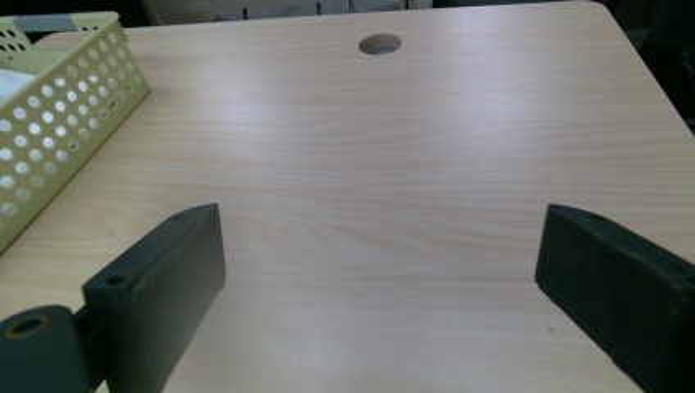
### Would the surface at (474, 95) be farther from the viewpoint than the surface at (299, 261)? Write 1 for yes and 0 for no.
1

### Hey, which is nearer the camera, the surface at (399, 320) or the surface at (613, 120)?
The surface at (399, 320).

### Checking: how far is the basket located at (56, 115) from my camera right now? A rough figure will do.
About 12 inches.

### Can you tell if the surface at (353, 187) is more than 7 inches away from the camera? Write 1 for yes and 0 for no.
1

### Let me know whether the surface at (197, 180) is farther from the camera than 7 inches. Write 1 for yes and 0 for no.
1

